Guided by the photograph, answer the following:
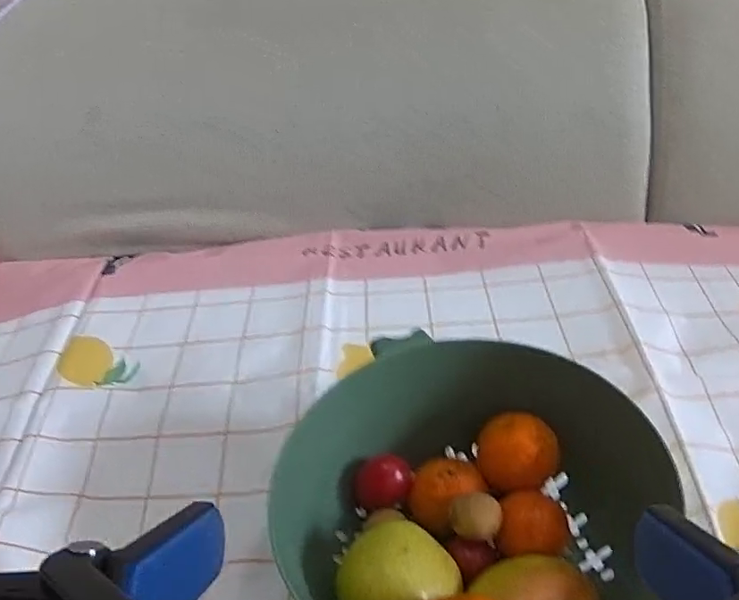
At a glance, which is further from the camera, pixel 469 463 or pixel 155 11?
pixel 155 11

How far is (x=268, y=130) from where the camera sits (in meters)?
0.64

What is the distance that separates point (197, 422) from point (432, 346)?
0.18m

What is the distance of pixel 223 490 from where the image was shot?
1.309 ft

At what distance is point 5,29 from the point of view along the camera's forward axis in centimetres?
62.8

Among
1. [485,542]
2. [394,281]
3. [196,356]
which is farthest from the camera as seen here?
[394,281]

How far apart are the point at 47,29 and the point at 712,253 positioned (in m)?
0.72

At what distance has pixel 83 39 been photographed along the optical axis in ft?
2.05

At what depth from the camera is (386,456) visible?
1.207 ft

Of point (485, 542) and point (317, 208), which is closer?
point (485, 542)

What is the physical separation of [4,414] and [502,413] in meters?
0.37

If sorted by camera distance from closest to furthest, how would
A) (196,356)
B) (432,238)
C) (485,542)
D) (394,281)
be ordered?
(485,542), (196,356), (394,281), (432,238)

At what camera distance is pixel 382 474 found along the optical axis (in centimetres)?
36.0

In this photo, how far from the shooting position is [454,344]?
0.36m

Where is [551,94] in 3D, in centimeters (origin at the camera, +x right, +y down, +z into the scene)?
(17.4, -20.4, 62.1)

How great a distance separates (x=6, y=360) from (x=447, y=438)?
15.36 inches

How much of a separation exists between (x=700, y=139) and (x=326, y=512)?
53.8 cm

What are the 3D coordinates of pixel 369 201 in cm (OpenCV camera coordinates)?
(-0.1, -9.7, 65.6)

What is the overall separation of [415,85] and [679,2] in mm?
295

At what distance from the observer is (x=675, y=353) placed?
0.46m

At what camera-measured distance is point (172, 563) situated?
106 mm

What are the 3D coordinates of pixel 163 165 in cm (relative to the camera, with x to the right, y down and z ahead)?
(-20.9, -13.7, 65.1)
